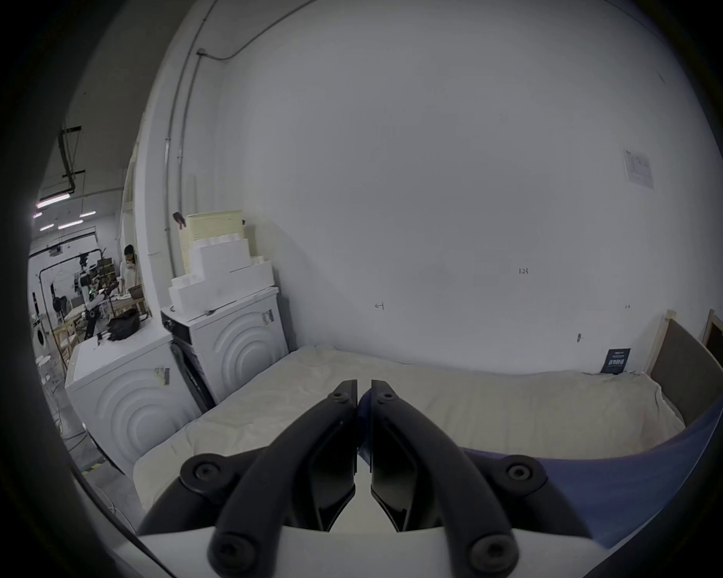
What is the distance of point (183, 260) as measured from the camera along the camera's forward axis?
100.4 centimetres

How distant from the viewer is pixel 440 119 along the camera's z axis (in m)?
0.684

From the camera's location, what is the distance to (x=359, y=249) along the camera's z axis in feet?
3.366

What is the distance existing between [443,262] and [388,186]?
399 mm

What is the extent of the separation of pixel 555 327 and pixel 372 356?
2.883 feet

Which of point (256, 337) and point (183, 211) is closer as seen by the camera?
point (256, 337)

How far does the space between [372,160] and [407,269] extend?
515 millimetres

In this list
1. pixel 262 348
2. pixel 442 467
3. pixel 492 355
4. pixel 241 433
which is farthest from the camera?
pixel 262 348

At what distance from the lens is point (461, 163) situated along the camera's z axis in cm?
71.1

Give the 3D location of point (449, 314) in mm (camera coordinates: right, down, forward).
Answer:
(382, 111, 903)

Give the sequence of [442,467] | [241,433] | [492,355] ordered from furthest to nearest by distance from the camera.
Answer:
[492,355], [241,433], [442,467]

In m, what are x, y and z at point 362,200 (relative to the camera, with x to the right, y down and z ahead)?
(0.003, -0.404, 0.950)

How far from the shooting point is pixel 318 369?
3.208 feet

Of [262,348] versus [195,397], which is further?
[262,348]

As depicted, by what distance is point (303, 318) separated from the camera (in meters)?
1.335

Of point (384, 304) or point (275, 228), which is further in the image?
point (275, 228)

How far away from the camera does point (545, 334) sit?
0.711 metres

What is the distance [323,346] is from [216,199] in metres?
1.523

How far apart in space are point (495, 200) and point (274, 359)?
4.457ft

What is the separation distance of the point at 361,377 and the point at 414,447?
0.914 metres

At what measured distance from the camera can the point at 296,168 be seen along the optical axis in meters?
1.064

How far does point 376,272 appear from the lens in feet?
3.332

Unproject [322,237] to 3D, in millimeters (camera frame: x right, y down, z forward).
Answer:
(-205, -266, 1106)
